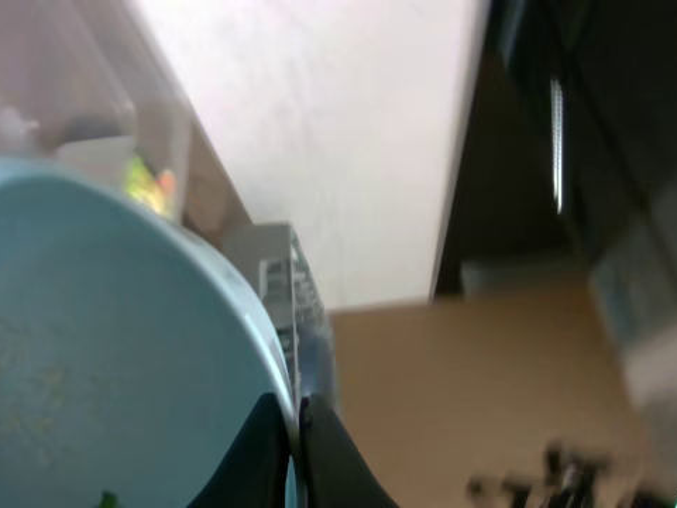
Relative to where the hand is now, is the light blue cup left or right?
Pretty sure it's left.
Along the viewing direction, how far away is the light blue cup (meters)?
About 0.141 meters from the camera.
